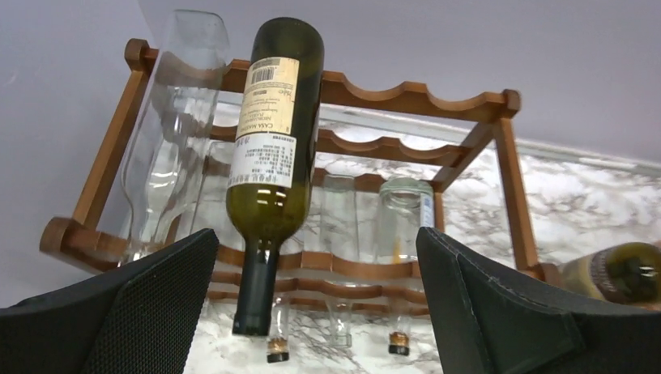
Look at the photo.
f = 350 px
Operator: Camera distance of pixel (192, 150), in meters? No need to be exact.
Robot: Roughly 0.32 m.
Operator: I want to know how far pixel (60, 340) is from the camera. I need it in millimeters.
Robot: Somewhere near 61 mm.
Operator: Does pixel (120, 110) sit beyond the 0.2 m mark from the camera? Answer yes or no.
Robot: yes
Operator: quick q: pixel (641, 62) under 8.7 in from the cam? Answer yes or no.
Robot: no
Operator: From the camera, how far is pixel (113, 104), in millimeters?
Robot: Maybe 515 mm.
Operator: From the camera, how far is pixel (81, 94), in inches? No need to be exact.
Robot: That's 18 in.
